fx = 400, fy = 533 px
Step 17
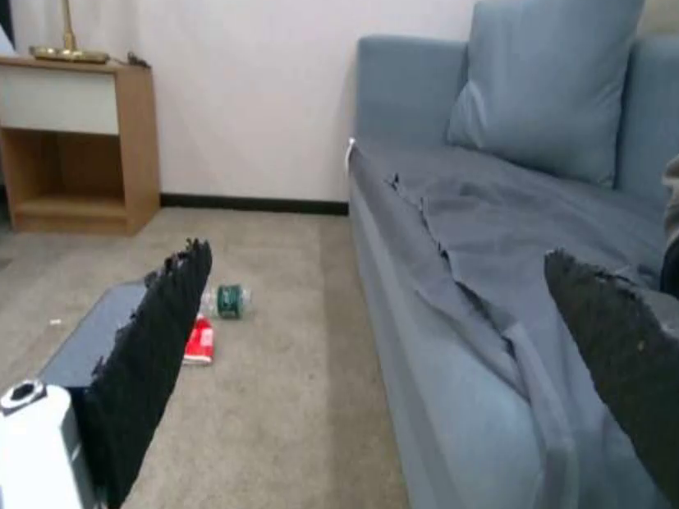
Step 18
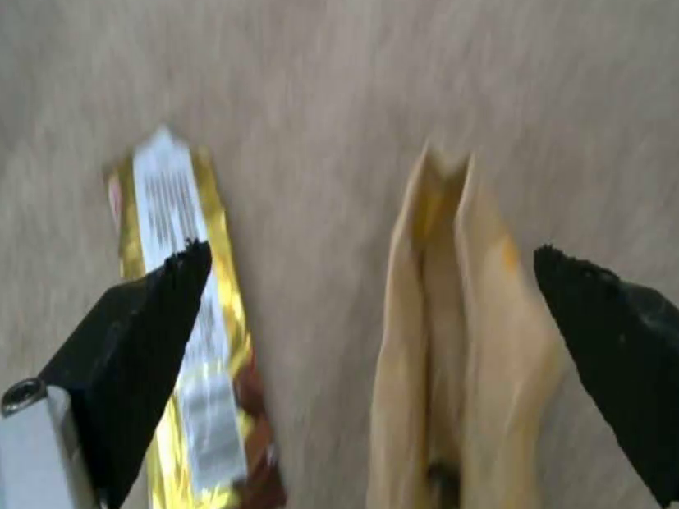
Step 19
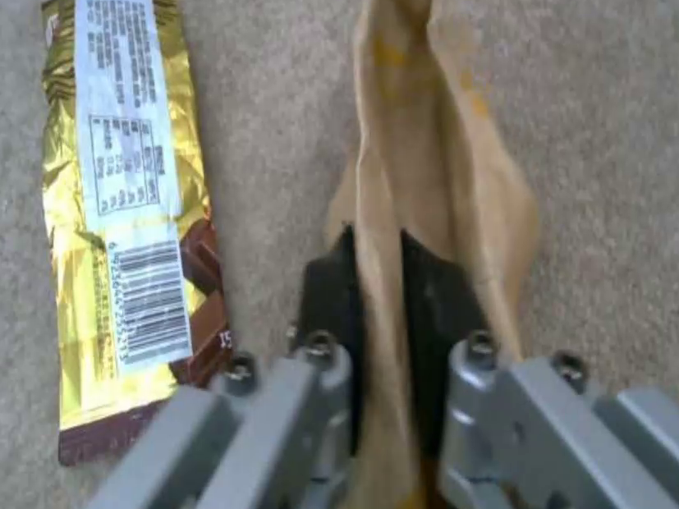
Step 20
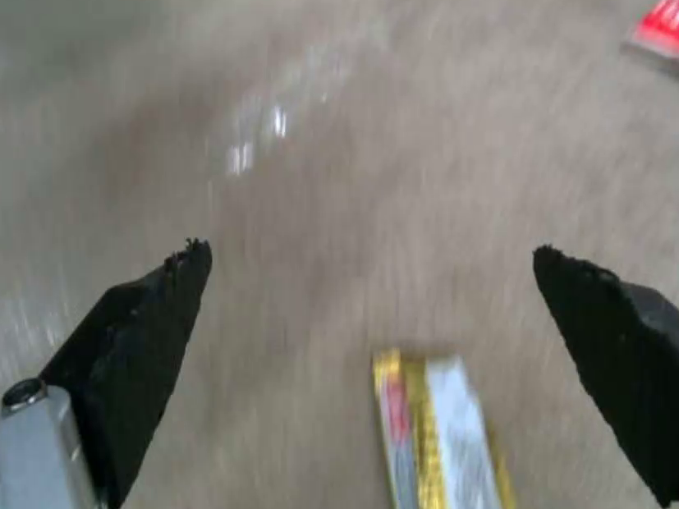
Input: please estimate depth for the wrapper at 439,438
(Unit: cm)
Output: Estimated at 22.9 centimetres.
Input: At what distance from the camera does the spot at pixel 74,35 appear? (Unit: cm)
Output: It's 41.8 centimetres away.
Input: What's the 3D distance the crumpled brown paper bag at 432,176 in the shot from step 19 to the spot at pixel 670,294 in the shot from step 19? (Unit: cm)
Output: That's roughly 11.4 centimetres.
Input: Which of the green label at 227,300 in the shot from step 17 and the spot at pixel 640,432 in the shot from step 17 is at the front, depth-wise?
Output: That's the spot at pixel 640,432 in the shot from step 17.
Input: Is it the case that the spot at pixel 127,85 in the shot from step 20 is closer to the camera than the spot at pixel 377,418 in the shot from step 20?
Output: No.
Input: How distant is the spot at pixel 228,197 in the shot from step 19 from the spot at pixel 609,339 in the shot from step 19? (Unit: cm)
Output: approx 17.8 centimetres
